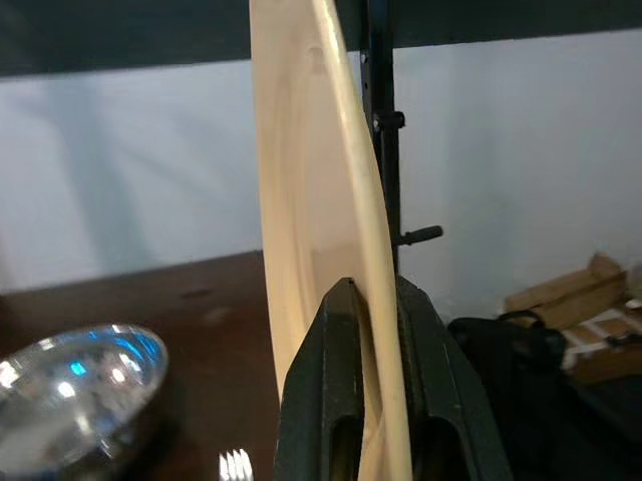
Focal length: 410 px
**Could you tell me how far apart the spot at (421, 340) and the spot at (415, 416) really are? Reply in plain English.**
The distance is about 14 millimetres.

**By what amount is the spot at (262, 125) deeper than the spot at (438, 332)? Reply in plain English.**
The spot at (262, 125) sits 122 millimetres further back.

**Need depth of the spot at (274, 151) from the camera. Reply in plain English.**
Looks like 190 millimetres.

